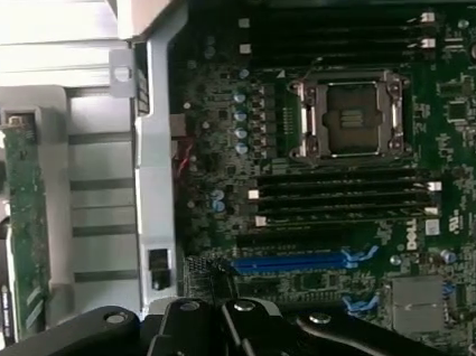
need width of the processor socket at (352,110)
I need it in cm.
about 8.4cm

